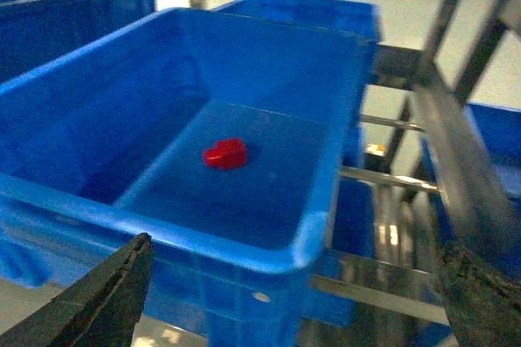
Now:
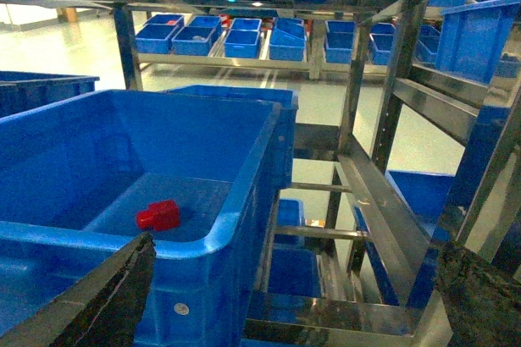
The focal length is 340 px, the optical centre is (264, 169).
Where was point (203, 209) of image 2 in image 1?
[270, 147]
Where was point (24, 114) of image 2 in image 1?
[94, 45]
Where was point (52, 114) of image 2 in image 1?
[122, 42]
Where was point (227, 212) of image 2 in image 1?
[314, 212]
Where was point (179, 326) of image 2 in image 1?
[258, 308]
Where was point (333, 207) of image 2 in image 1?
[396, 134]
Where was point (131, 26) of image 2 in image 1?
out of view
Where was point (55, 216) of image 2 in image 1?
[128, 144]
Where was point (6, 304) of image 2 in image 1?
hidden
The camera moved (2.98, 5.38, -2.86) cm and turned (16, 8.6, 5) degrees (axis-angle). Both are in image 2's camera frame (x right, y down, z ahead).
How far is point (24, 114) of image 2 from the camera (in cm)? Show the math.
In image 1: (94, 45)
Lens distortion: small
Corrected for the turn = (94, 45) rotated by (-16, -8.6, -5) degrees = (30, 156)
Parallax in y = 156 - 114 = 42 px
Pixels from centre = 156 - 169 = -13 px
Depth = (focal length · move down - pixels from centre · move ahead) / parallax = (340 · 5.38 - (-13) · (-2.86)) / 42 = (1829.2 - 37.18) / 42 = 1792.02 / 42 = 42.7 cm
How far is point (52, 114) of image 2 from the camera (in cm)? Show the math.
In image 1: (122, 42)
Lens distortion: small
Corrected for the turn = (122, 42) rotated by (-16, -8.6, -5) degrees = (61, 152)
Parallax in y = 152 - 114 = 38 px
Pixels from centre = 152 - 169 = -17 px
Depth = (focal length · move down - pixels from centre · move ahead) / parallax = (340 · 5.38 - (-17) · (-2.86)) / 38 = (1829.2 - 48.62) / 38 = 1780.58 / 38 = 46.9 cm
